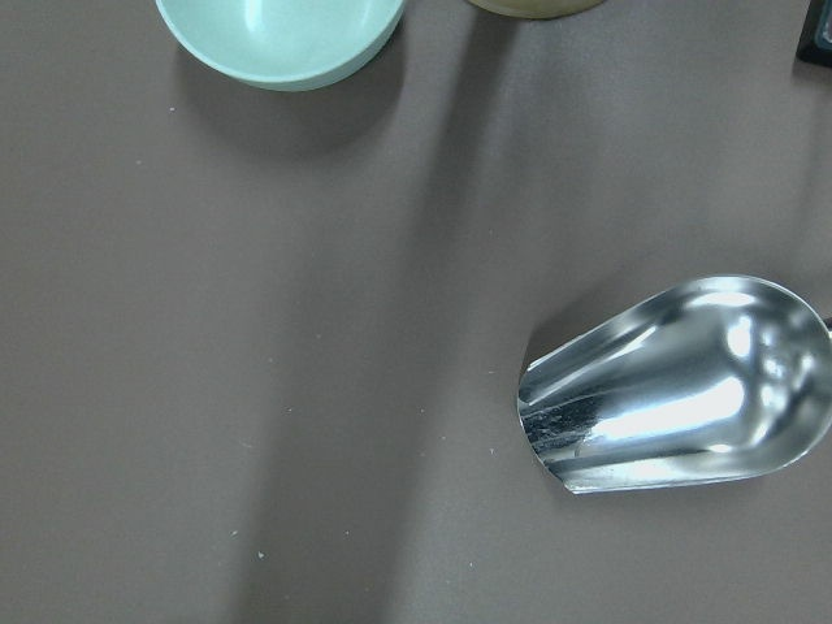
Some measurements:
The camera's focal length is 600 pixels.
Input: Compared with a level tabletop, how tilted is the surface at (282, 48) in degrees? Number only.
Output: 14
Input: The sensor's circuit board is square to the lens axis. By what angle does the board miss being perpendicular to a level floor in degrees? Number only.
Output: 85
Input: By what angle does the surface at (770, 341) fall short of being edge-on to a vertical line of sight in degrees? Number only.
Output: 67
